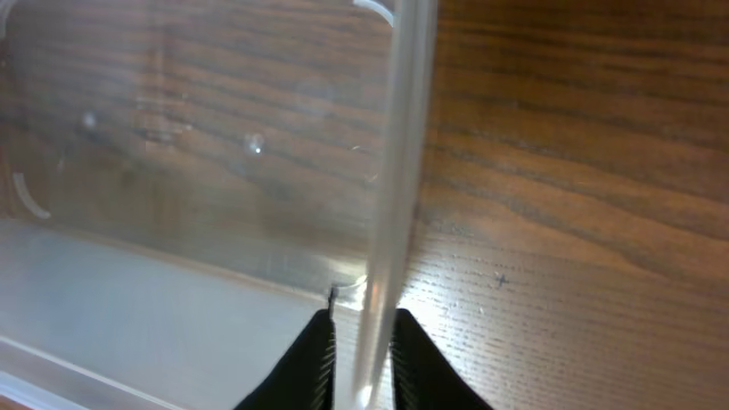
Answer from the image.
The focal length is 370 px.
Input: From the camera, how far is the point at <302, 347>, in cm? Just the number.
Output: 7.2
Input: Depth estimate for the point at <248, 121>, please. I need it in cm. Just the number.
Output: 19.6
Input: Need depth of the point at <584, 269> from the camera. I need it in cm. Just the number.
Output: 16.0
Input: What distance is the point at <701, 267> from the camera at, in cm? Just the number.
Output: 14.7
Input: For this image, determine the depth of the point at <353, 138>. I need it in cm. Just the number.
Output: 18.0
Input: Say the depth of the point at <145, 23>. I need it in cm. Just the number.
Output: 20.3
